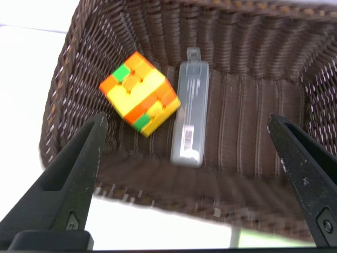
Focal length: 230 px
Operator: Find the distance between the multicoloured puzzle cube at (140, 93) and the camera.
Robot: ~22.9 cm.
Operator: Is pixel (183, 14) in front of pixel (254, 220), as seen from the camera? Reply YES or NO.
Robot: NO.
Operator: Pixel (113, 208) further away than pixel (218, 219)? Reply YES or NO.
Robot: YES.
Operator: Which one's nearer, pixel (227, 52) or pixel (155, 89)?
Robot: Pixel (155, 89).
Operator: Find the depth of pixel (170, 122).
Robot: ~29.0 cm.
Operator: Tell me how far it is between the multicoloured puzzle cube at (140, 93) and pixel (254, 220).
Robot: ~15.3 cm.
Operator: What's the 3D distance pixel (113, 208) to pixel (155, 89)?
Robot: ~16.1 cm.
